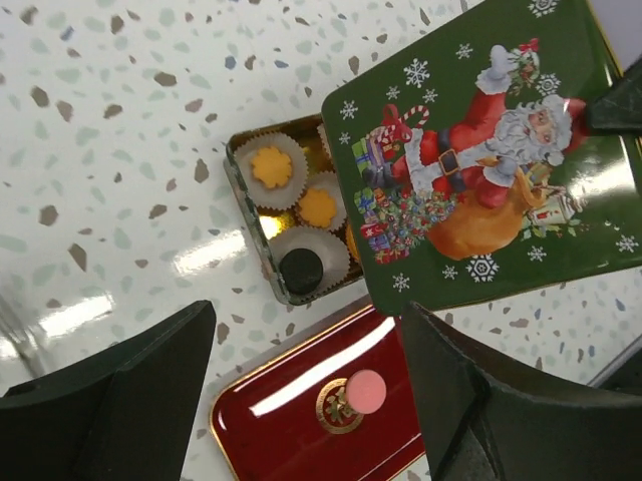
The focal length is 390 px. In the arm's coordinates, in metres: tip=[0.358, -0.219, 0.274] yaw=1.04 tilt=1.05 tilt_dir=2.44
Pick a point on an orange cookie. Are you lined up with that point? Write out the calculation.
Orange cookie: at (271, 164)
Going straight down, the gripper lands at: (241, 313)
Offset right in the image ~ 0.022 m
Offset up in the image ~ 0.148 m
Image right, in the arm's axes = (cos(yaw), sin(yaw)) = (cos(1.04), sin(1.04)) = (0.506, 0.862)
Image up, in the arm's axes = (-sin(yaw), cos(yaw)) = (-0.862, 0.506)
Move = offset right * image right + offset up * image up = 0.022 * (0.506, 0.862) + 0.148 * (-0.862, 0.506) = (-0.116, 0.094) m
New position = tip + move = (0.358, -0.219) + (-0.116, 0.094) = (0.242, -0.125) m
Distance to move = sqrt((-0.116)**2 + 0.094**2) = 0.149 m
Lined up (within 0.02 m)? 0.149 >= 0.02, so no
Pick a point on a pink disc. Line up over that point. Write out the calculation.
Pink disc: at (366, 386)
Going straight down, the gripper lands at: (241, 313)
Offset right in the image ~ 0.132 m
Offset up in the image ~ -0.075 m
Image right, in the arm's axes = (cos(yaw), sin(yaw)) = (cos(1.04), sin(1.04)) = (0.506, 0.862)
Image up, in the arm's axes = (-sin(yaw), cos(yaw)) = (-0.862, 0.506)
Move = offset right * image right + offset up * image up = 0.132 * (0.506, 0.862) + (-0.075) * (-0.862, 0.506) = (0.131, 0.076) m
New position = tip + move = (0.358, -0.219) + (0.131, 0.076) = (0.489, -0.143) m
Distance to move = sqrt(0.131**2 + 0.076**2) = 0.151 m
Lined up already (within 0.02 m)? 0.151 >= 0.02, so no
